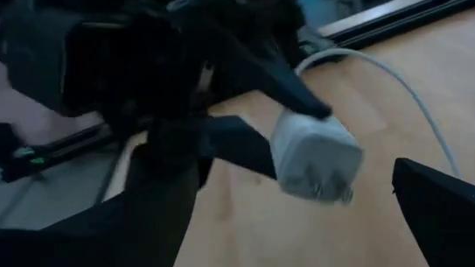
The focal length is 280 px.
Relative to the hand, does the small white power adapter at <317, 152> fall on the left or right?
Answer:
The answer is right.
